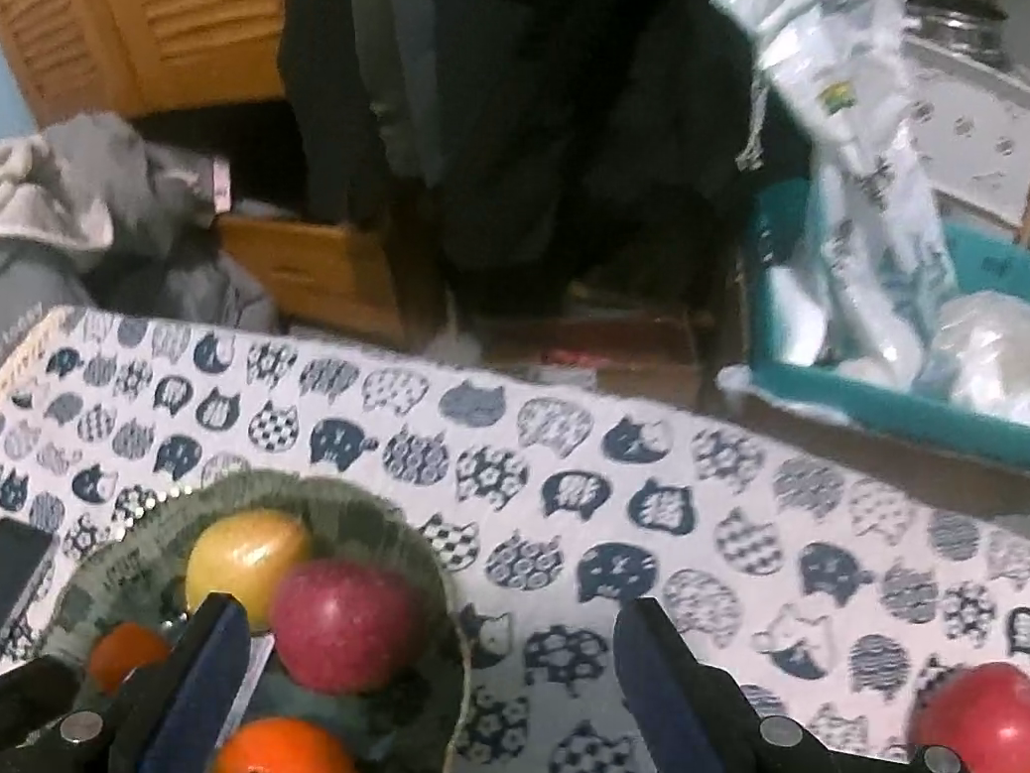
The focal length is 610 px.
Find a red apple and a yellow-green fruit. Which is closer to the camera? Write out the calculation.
Red apple: at (346, 621), depth ≈ 25.1 cm
Yellow-green fruit: at (242, 554), depth ≈ 28.8 cm
Comparison: 25.1 < 28.8
Closer: red apple
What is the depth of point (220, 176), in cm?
88.0
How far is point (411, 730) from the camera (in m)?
0.27
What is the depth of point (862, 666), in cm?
24.1
